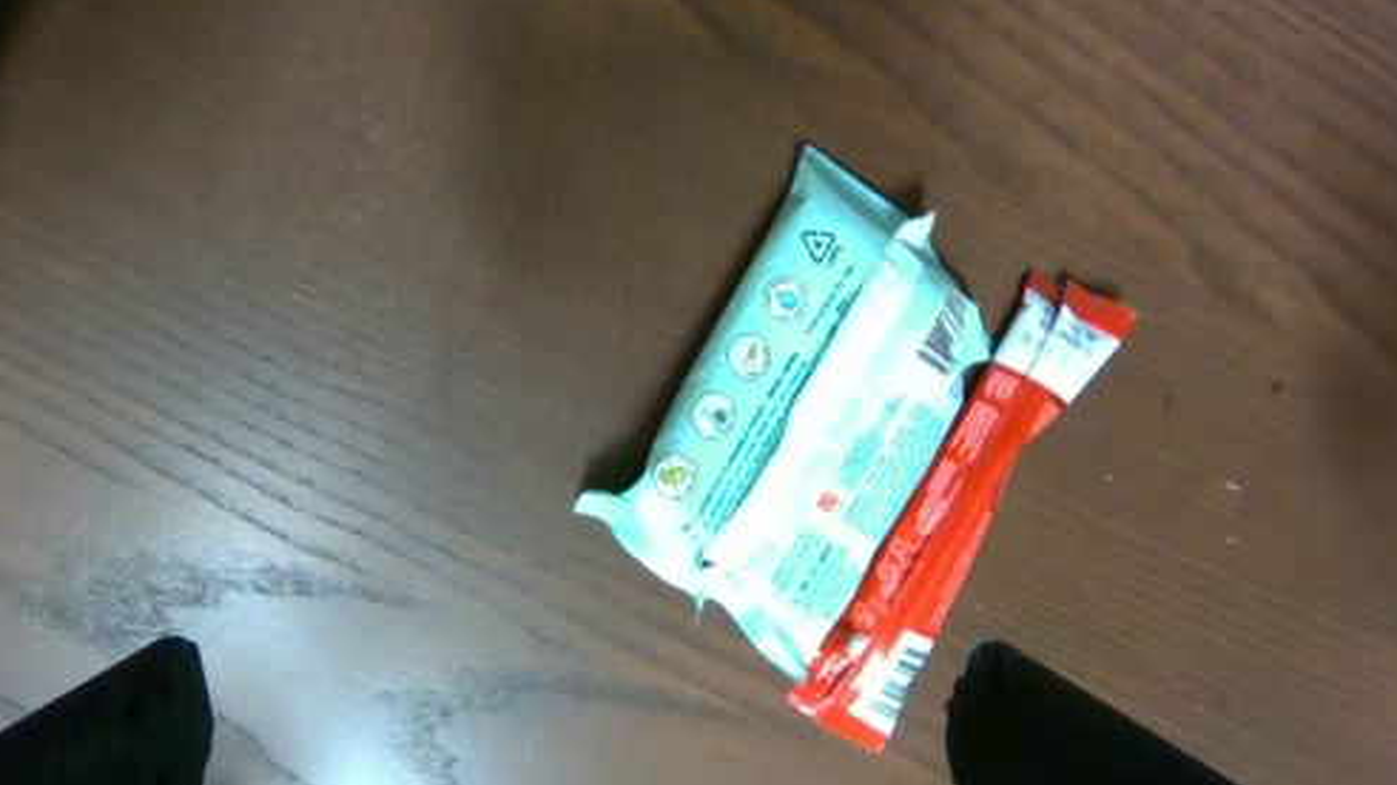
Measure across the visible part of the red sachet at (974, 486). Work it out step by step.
Actual size ≈ 15.6 cm
Opposite edges: (836, 731), (1088, 285)
Size in pixels = √((1088 − 836)² + (731 − 285)²) = 512 px
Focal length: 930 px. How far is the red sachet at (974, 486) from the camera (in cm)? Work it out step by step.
Depth = focal length × actual size / size in pixels = 930 × 15.6 / 512 = 28.3 cm
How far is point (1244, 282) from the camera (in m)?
0.29
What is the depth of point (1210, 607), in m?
0.30
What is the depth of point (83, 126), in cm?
24.6
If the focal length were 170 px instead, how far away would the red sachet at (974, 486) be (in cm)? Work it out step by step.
Depth = focal length × actual size / size in pixels = 170 × 15.6 / 512 = 5.2 cm
